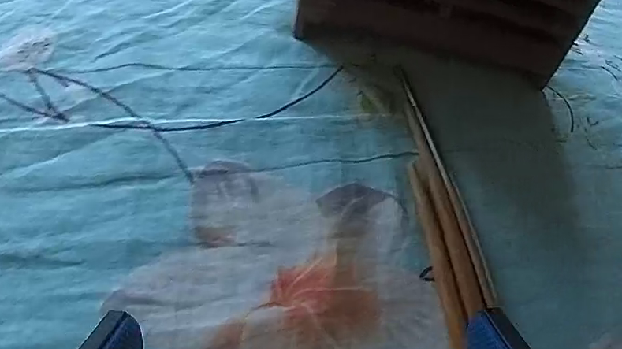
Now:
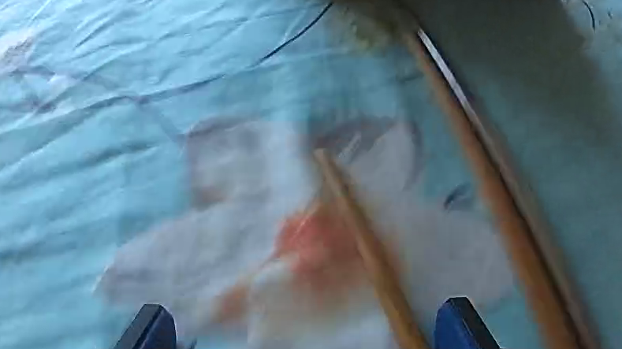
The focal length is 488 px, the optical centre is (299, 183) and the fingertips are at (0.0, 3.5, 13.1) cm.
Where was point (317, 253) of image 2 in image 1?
[305, 304]
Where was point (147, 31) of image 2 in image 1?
[167, 59]
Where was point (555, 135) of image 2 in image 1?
[519, 227]
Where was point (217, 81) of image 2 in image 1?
[229, 126]
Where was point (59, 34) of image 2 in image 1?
[79, 41]
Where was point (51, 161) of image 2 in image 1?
[63, 174]
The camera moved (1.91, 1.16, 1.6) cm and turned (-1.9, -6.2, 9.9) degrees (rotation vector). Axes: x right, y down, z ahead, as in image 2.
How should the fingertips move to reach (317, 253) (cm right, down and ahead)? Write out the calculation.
Match in image 1: (305, 304)
Lens distortion: small
With the camera's turn undone = (305, 304) rotated by (1.9, 6.2, -9.9) degrees = (377, 281)
Shift in x = 377 - 317 = 60 px
Pixels from centre = 377 - 299 = 78 px
Depth = (focal length * move right - pixels from centre * move ahead) / shift = (488 * 1.91 - 78 * 1.6) / 60 = (932.08 - 124.8) / 60 = 807.28 / 60 = 13.5 cm
Right of the camera = (x - centre x) * depth / focal length = (317 - 299) * 13.5 / 488 = 0.5 cm
Down from the camera = (y - centre y) * depth / focal length = (253 - 183) * 13.5 / 488 = 1.9 cm
From the fingertips = (right, down, depth) - fingertips = (0.5, 1.9, 13.5) - (0.0, 3.5, 13.1) = (0.5, -1.6, 0.4) cm
Between the fingers? maybe
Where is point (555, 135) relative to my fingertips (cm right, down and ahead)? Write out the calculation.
Match in image 1: (519, 227)
Lens distortion: too large to triangulate
Depth by eye: about 15.4 cm
Right of the camera: about 9.0 cm
Down from the camera: about -1.7 cm
From the fingertips = (right, down, depth) - fingertips = (9.0, -1.7, 15.4) - (0.0, 3.5, 13.1) = (9.0, -5.2, 2.3) cm
Between the fingers? no
